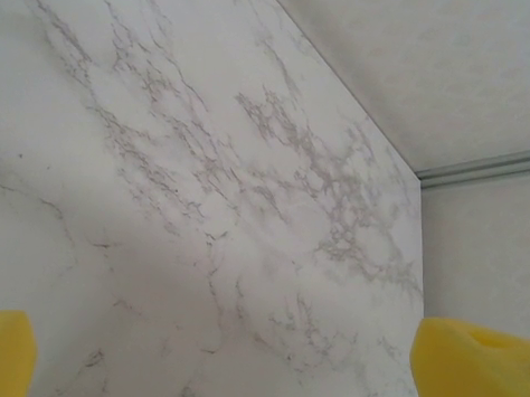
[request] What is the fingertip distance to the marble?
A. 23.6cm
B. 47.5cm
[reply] A.
